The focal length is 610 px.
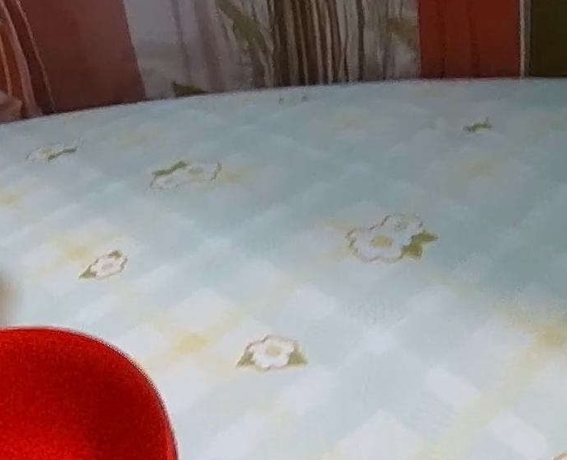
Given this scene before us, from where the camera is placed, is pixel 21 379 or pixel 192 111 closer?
pixel 21 379

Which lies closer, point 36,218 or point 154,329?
point 154,329

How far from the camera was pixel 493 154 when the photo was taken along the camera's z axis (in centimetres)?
39.2

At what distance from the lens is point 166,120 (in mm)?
493

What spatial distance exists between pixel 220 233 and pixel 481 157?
18.1 centimetres

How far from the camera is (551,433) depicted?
0.200 m

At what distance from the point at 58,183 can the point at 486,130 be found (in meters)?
0.305

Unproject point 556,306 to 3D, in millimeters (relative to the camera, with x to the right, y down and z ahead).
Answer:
(124, 27, 260)

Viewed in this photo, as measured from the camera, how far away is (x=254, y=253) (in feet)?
1.028

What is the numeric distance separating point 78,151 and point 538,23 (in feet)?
1.470

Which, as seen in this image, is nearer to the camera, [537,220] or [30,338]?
[30,338]

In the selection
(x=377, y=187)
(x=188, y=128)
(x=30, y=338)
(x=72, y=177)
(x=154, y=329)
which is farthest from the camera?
(x=188, y=128)

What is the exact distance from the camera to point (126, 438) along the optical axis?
0.155 meters

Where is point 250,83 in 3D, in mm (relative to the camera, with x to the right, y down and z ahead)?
(-29, -152, 633)

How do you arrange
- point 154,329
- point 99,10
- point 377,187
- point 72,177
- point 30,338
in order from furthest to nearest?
1. point 99,10
2. point 72,177
3. point 377,187
4. point 154,329
5. point 30,338

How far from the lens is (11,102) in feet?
2.167

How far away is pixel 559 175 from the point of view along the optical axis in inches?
14.43

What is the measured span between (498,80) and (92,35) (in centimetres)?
40.1

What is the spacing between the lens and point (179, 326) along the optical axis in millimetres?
268

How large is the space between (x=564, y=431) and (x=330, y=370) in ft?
0.309

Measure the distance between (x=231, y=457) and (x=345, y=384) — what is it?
5.3 cm

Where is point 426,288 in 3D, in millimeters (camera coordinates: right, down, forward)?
(65, 24, 276)

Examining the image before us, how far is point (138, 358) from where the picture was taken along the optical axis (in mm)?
253
